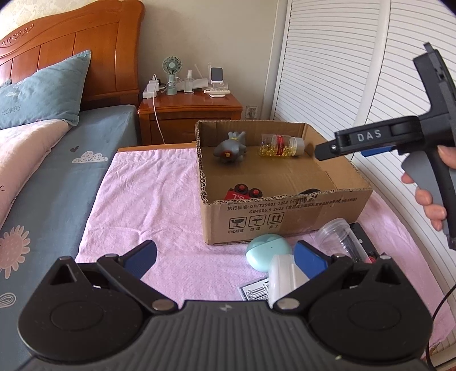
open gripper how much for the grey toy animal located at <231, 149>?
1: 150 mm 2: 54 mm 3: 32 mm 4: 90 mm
2
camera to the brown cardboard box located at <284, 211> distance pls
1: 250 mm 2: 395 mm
1
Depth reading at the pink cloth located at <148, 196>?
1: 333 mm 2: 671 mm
1
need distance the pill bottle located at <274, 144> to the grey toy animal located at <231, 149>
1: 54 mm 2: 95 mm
2
